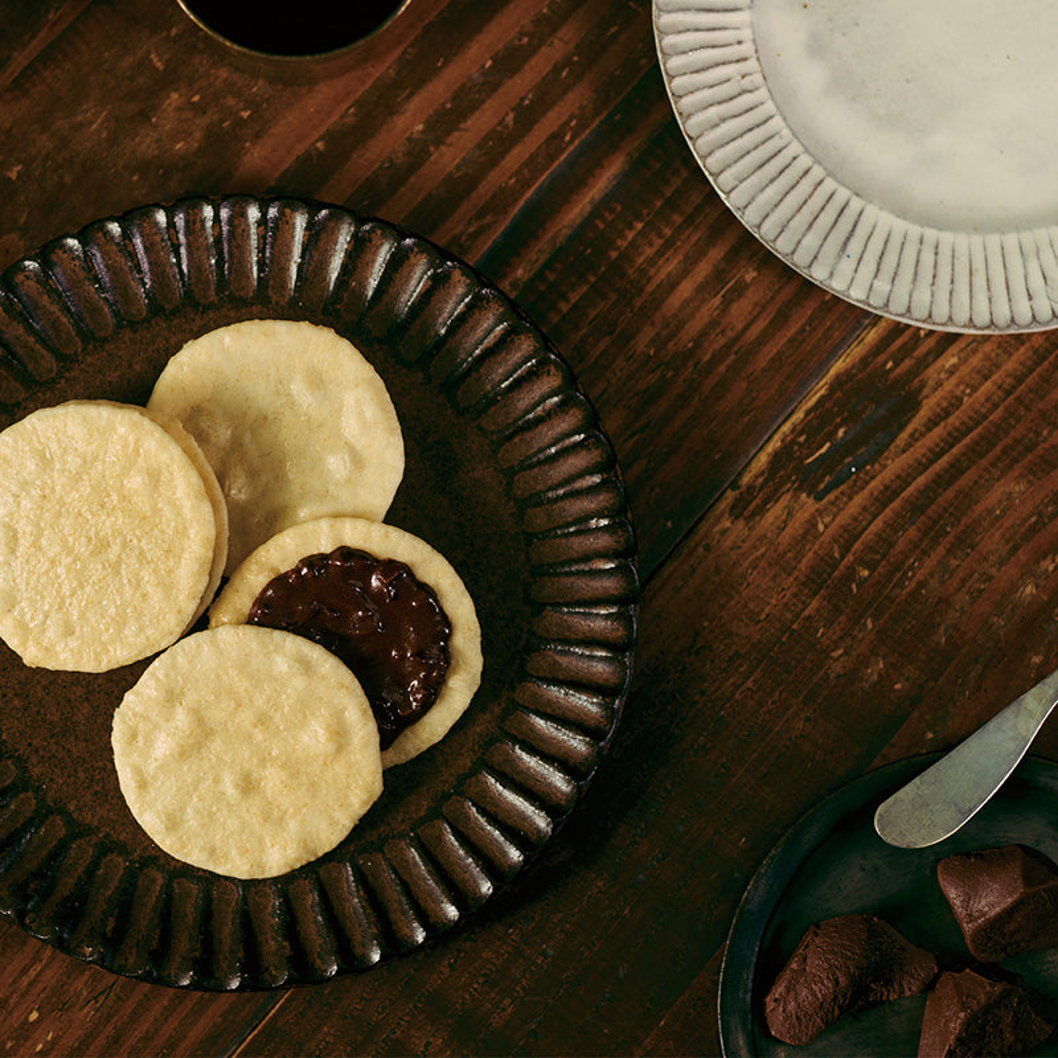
1. How much is the width of the round cracker @ column 378, row 548?
[A] 0.060 meters
[B] 0.012 meters
[C] 0.027 meters
A
2. How far away does the round cracker @ column 378, row 548 sit from the point where this was shot?
[A] 0.167 meters
[B] 0.076 meters
[C] 0.796 meters
[D] 0.365 meters
D
